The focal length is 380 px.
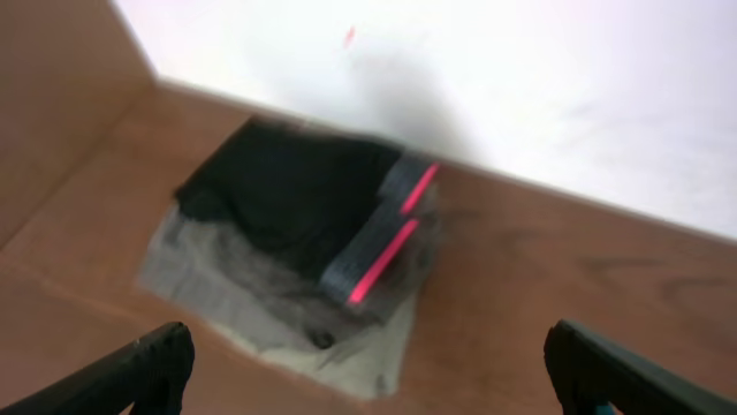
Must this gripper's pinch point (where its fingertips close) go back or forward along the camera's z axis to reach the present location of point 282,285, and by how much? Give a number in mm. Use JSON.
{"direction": "forward", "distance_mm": 284}

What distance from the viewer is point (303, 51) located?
0.48 meters

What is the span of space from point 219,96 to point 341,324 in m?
0.45

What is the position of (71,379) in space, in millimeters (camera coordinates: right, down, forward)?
(-52, 30, 64)

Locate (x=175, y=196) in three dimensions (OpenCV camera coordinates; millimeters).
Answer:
(-221, -13, 420)

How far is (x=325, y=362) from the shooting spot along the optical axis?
0.39 m

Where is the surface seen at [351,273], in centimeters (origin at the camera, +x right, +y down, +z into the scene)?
(-1.9, 6.5, 37.1)

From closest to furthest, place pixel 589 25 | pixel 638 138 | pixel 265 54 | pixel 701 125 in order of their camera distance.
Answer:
pixel 589 25 < pixel 701 125 < pixel 638 138 < pixel 265 54

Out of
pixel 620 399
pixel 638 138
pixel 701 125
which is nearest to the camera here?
pixel 620 399

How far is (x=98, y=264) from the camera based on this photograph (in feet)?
1.52

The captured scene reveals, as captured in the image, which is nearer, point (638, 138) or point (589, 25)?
point (589, 25)

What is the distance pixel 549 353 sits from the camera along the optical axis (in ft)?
0.31

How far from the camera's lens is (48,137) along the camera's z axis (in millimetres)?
487

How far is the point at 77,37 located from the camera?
0.48 meters

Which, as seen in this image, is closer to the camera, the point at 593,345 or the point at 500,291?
the point at 593,345

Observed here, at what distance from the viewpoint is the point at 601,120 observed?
0.42 m

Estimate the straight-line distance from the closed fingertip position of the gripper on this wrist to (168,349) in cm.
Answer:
4.7

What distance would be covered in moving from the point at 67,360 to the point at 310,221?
1.025 feet

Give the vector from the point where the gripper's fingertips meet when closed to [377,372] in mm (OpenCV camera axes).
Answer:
(7, 135, 287)

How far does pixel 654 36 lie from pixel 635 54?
21 mm

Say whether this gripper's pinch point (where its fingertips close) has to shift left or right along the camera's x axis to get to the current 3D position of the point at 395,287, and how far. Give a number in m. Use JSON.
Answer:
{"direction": "right", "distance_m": 0.026}

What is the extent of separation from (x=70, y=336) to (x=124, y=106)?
1.141ft

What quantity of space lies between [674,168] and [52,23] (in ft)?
2.52

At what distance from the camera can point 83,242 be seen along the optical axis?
0.48m

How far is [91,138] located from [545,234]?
2.176 ft

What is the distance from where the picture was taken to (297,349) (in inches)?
15.36

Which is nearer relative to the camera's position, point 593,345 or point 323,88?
point 593,345
